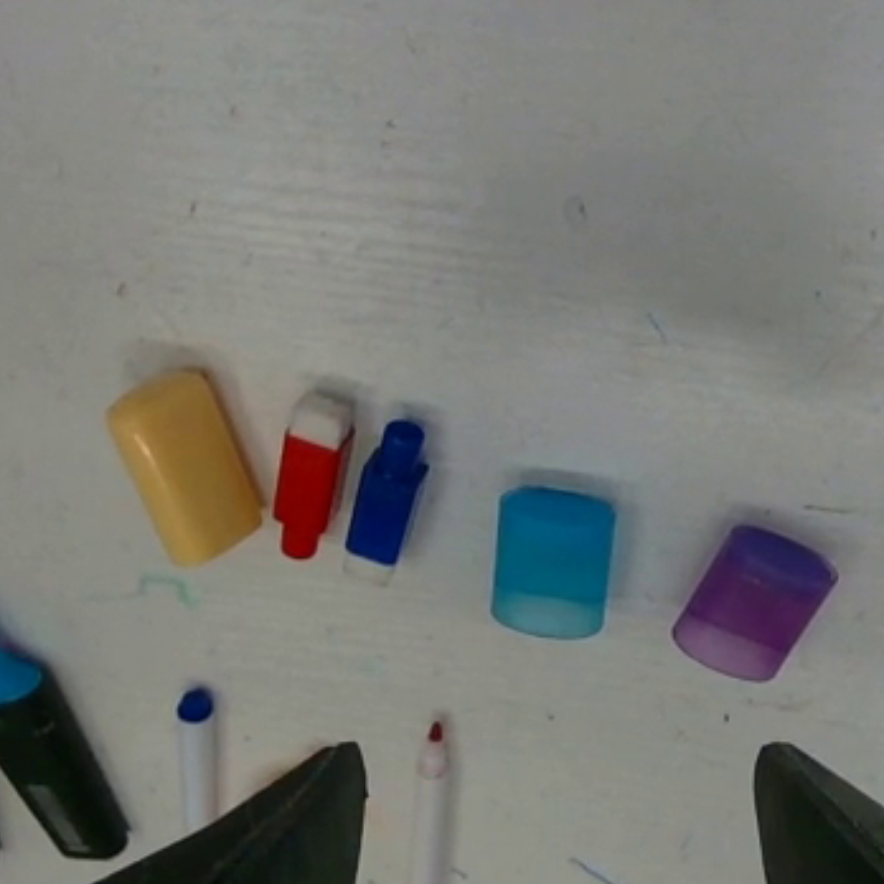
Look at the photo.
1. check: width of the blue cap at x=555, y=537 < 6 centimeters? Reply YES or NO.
YES
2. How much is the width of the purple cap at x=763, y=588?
2.5 centimeters
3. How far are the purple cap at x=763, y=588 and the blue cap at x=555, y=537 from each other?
4.6 centimeters
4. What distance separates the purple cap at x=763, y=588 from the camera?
21.5 centimeters
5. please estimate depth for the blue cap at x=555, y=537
21.8 centimeters
